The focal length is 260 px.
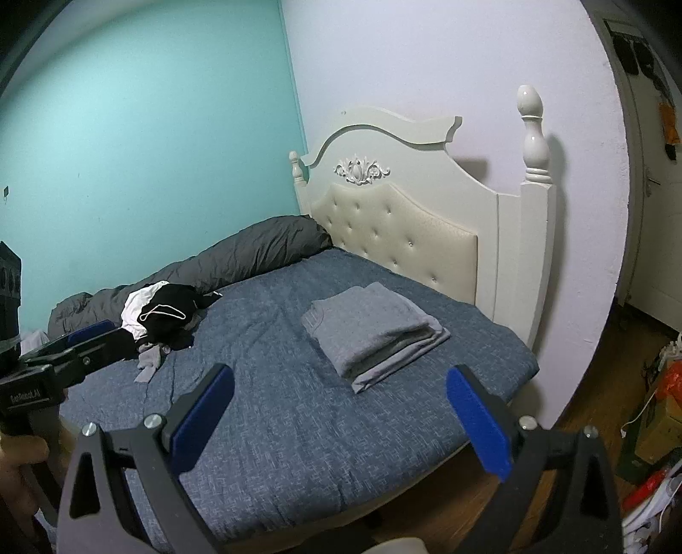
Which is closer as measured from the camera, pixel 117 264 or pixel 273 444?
pixel 273 444

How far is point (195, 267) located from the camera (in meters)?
1.183

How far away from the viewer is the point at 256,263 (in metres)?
1.250

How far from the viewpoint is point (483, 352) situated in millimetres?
524

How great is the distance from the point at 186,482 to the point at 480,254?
0.878 m

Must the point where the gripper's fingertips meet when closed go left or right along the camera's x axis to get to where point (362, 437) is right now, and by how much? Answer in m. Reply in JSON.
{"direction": "right", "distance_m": 0.041}

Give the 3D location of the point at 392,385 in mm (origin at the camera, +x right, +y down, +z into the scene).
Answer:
(114, 203, 532)

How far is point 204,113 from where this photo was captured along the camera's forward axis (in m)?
1.164

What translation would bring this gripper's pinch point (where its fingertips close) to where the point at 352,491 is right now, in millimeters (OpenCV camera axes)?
(21, 307, 224)

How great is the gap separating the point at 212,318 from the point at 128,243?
0.884 metres

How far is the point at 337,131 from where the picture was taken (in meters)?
0.935

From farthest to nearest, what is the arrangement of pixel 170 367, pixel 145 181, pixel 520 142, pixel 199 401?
pixel 145 181 → pixel 170 367 → pixel 520 142 → pixel 199 401

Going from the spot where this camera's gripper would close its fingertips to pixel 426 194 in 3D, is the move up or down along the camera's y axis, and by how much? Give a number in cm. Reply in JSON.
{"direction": "up", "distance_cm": 31.9}

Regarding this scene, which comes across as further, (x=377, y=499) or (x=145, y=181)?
(x=145, y=181)

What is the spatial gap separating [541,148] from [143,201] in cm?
179.8

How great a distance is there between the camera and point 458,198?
0.608 metres

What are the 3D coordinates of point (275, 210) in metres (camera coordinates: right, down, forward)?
(-0.413, -0.523, 1.600)

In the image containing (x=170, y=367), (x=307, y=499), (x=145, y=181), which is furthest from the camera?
(x=145, y=181)

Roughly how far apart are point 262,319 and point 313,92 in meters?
1.267

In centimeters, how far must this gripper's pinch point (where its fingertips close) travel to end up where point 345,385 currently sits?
47.4

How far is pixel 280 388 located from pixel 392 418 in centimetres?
28.8

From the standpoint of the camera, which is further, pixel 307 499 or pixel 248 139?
pixel 248 139

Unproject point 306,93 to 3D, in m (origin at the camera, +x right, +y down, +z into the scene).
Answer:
(-0.203, -1.205, 1.248)

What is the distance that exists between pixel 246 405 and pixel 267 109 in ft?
5.382

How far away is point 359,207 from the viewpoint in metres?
1.026

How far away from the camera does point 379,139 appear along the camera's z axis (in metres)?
0.764

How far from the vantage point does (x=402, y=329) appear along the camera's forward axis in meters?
0.551
